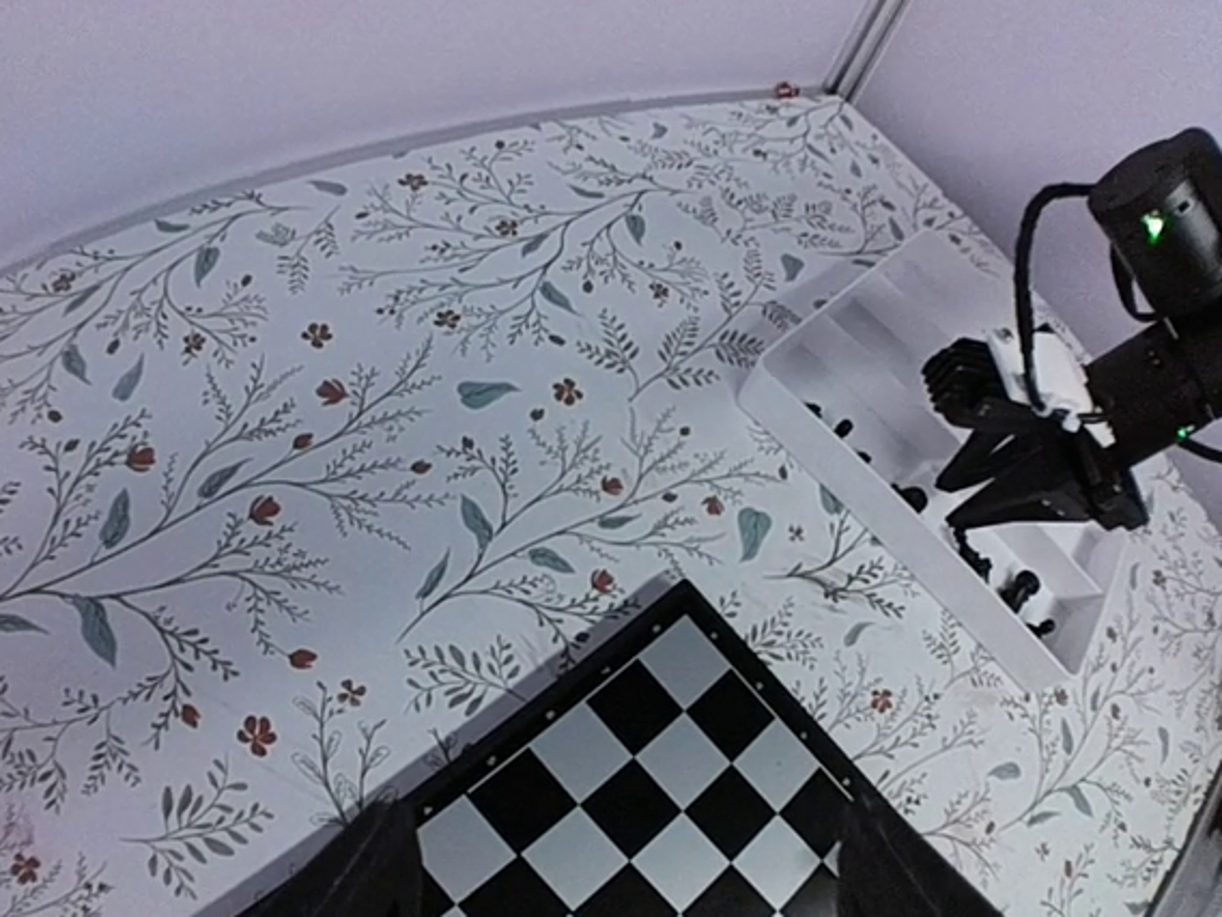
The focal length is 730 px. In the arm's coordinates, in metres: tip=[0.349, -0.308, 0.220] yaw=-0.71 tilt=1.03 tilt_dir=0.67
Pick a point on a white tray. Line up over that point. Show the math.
White tray: at (855, 356)
Spot straight below the gripper: (482, 861)
Error right in the picture ≈ 0.207 m
Error up in the picture ≈ 0.291 m
Picture right, in the arm's axes = (cos(yaw), sin(yaw)) = (cos(-0.71), sin(-0.71)) = (0.758, -0.652)
Picture up, in the arm's axes = (-sin(yaw), cos(yaw)) = (0.652, 0.758)
Move = error right * picture right + error up * picture up = 0.207 * (0.758, -0.652) + 0.291 * (0.652, 0.758) = (0.347, 0.086) m
Target = tip + move = (0.349, -0.308) + (0.347, 0.086) = (0.696, -0.222) m
Distance to move = sqrt(0.347^2 + 0.086^2) = 0.357 m
Lined up before the move (within 0.02 m)? 0.357 >= 0.02, so no
